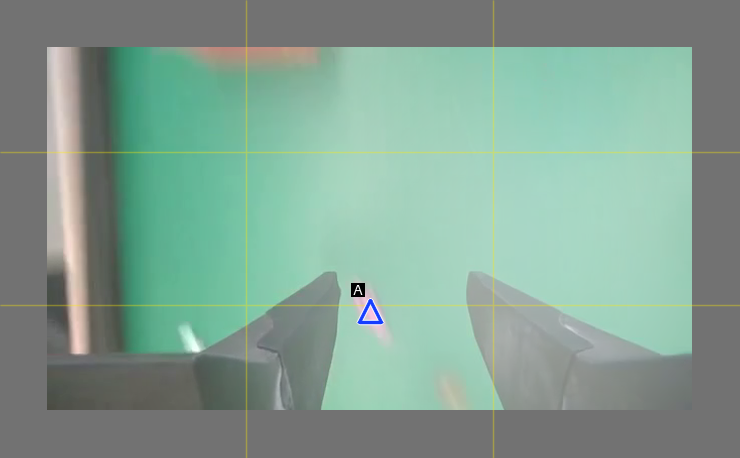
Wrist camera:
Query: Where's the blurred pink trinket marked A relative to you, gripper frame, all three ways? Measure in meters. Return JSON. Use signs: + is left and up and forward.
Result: {"left_m": 0.013, "up_m": -0.092, "forward_m": 0.124}
